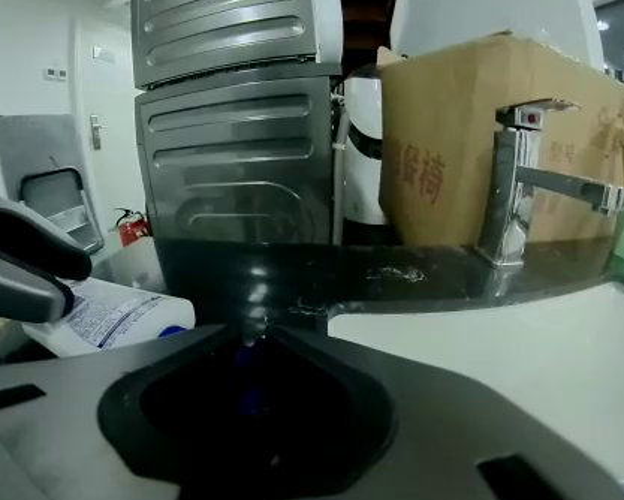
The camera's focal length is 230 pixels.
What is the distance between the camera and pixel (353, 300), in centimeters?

20.8 centimeters

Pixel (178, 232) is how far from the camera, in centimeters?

55.8 centimeters

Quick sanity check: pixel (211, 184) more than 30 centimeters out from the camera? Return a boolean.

true

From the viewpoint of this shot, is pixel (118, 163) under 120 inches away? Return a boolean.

true

